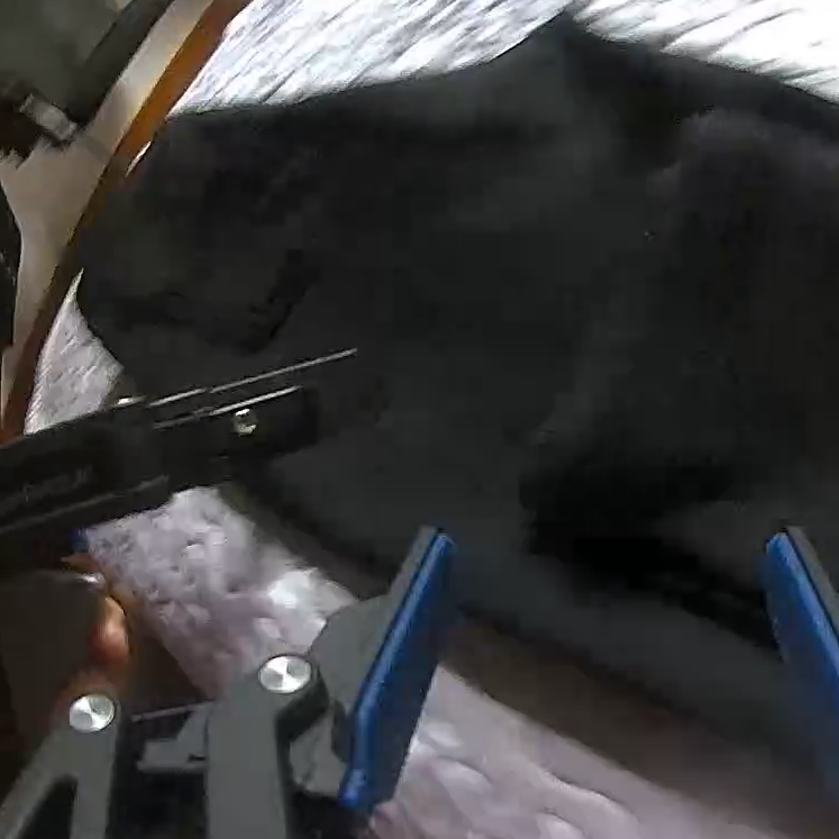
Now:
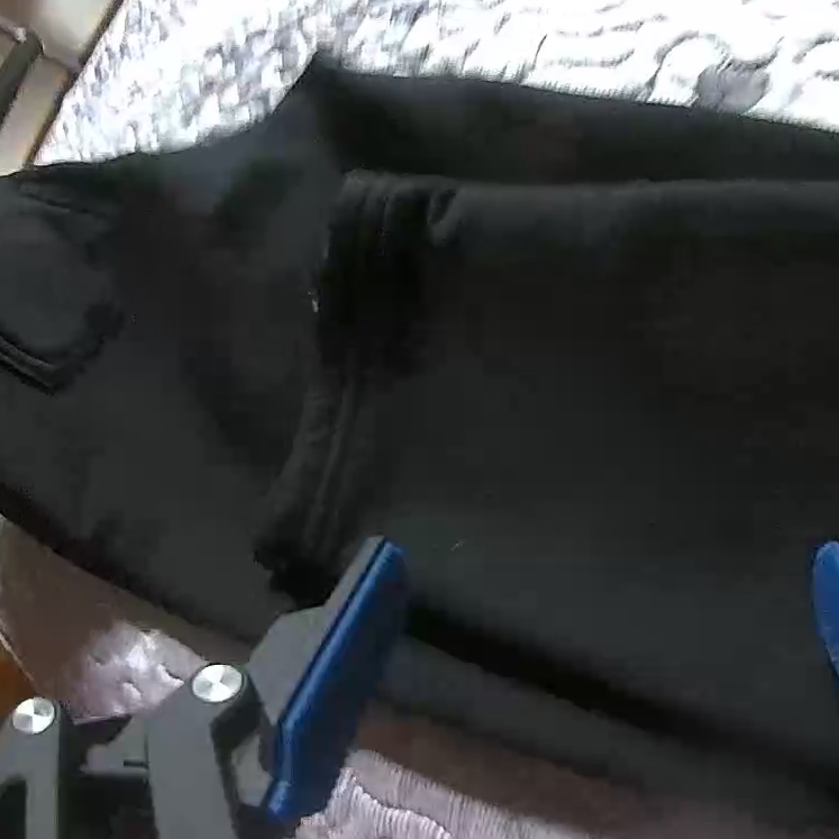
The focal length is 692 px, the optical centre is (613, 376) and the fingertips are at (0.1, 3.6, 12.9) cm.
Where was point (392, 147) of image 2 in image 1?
[666, 123]
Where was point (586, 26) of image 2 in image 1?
out of view
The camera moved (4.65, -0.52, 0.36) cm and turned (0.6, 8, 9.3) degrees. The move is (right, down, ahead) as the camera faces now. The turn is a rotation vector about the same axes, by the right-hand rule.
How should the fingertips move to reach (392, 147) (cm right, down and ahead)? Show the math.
Same point in image 1: (666, 123)
Lens distortion: too large to triangulate
Depth by eye ≈ 21.4 cm
Right of the camera ≈ -7.4 cm
Down from the camera ≈ -7.7 cm
Offset = (right, down, depth) − fingertips = (-7.4, -7.7, 21.4) − (0.1, 3.6, 12.9) = (-7.5, -11.3, 8.5) cm
Would closing now pinch that exact spot? no
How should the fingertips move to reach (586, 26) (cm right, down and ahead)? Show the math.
Same point in image 1: out of view, so can't triangulate
Depth by eye ≈ 23.1 cm
Right of the camera ≈ -1.0 cm
Down from the camera ≈ -12.9 cm
Offset = (right, down, depth) − fingertips = (-1.0, -12.9, 23.1) − (0.1, 3.6, 12.9) = (-1.1, -16.5, 10.2) cm
Would closing now pinch that exact spot? no
